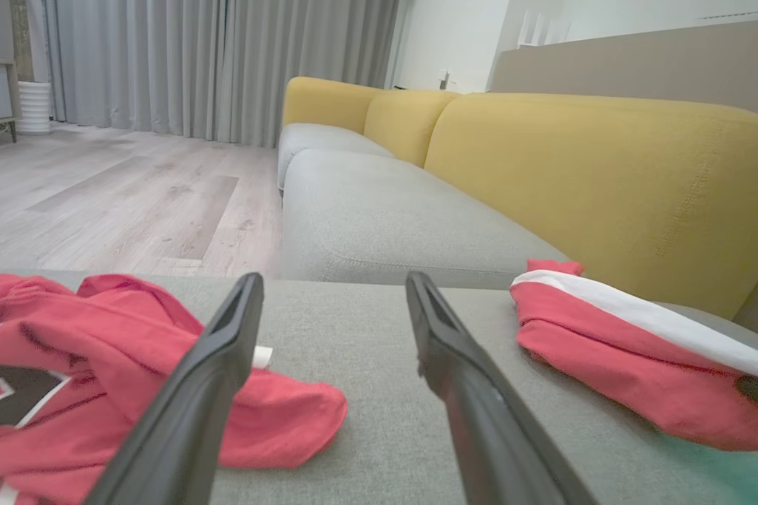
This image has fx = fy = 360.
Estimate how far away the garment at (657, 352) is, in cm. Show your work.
True span ≈ 7.6 cm
Endpoints: (630, 409), (676, 313)
Apparent span = √((676 − 630)² + (409 − 313)²) = 106 px
Distance = focal length × true span ÷ apparent span = 360 × 7.6 ÷ 106 = 25.8 cm
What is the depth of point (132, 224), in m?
1.38
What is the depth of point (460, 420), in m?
0.07
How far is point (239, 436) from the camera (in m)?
0.19
